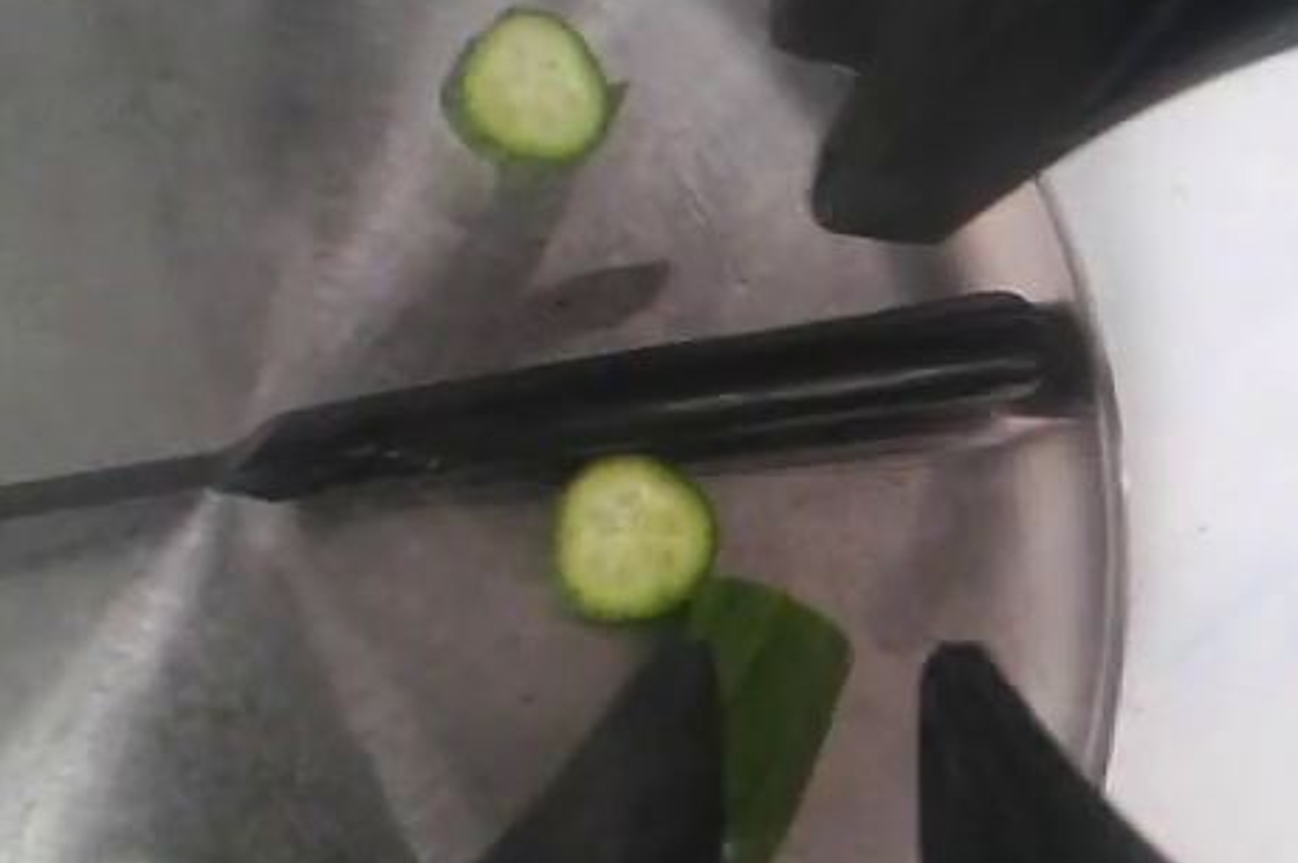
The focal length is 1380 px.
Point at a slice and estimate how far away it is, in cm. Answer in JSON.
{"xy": [523, 97], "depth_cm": 22.1}
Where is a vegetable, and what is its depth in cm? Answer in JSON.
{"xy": [636, 528], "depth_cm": 20.6}
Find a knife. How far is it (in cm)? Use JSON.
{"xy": [907, 373], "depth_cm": 22.6}
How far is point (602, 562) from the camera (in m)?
0.20
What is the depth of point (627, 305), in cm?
21.8
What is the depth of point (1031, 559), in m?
0.23
